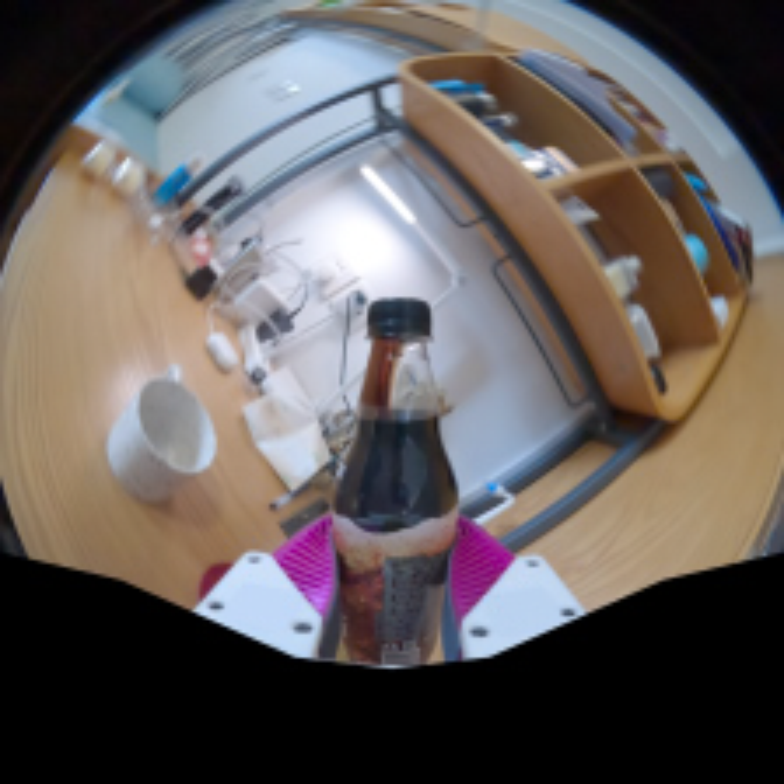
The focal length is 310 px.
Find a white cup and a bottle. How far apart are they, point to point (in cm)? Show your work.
White cup: at (166, 435), depth ≈ 21.3 cm
Bottle: at (397, 498), depth ≈ 9.9 cm
Difference across the image ≈ 20.4 cm
Depth difference = 21.3 - 9.9 = 11.4 cm
Total distance = √(difference across the image² + depth difference²) = √(20.4² + 11.4²) = 23.4 cm
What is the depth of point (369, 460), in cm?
10.6
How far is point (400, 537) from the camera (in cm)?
9.7
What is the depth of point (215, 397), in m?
0.35
